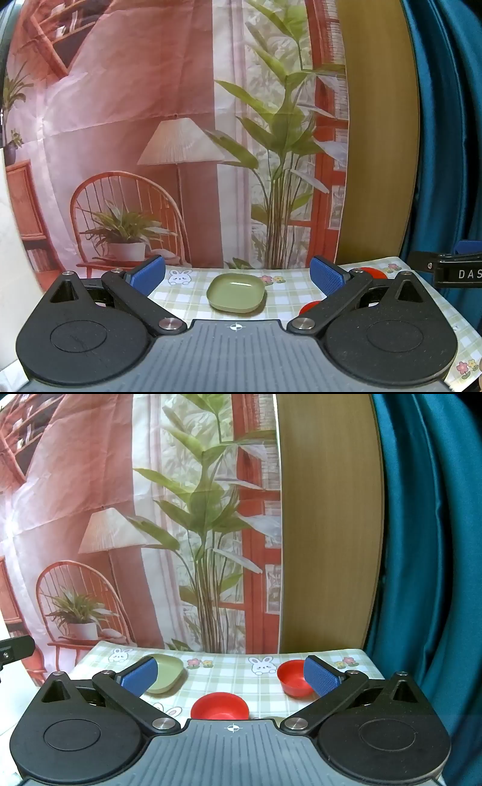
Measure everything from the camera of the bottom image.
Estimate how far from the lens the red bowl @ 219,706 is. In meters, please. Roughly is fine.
0.47 m
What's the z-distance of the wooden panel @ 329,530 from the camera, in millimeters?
555 mm
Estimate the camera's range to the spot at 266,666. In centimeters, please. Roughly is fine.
63 cm
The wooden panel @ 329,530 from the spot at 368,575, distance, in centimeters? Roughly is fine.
18 cm
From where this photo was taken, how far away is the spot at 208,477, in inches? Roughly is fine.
20 in
